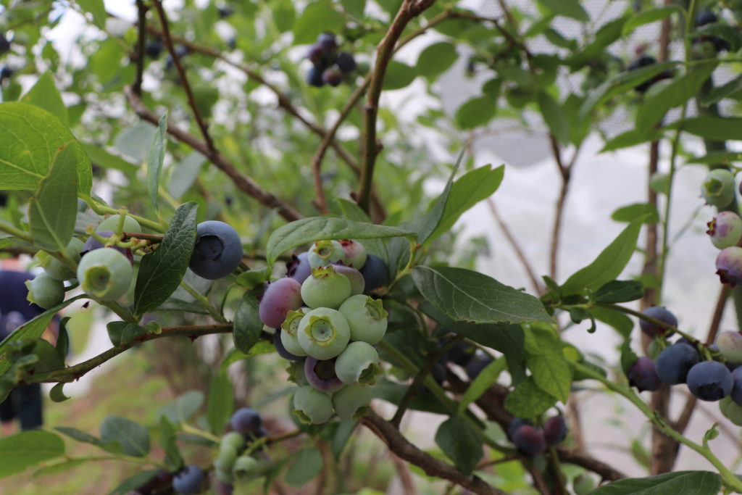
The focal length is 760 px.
Input: How long is the cluster of blueberries seen at (329, 327), measured along its longest visible side, in mm?
Output: around 50 millimetres
Input: teleop here, will the cluster of blueberries seen at (329, 327) fit between the pads at 20 millimetres open?
Output: no
Input: Looking at the unripe green blueberry seen at (104, 274), how wide is it, in mm?
Output: around 14 millimetres
Input: Which of the purple blueberry seen at (710, 380) and the unripe green blueberry seen at (104, 274) is the camera farther from?
Output: the purple blueberry
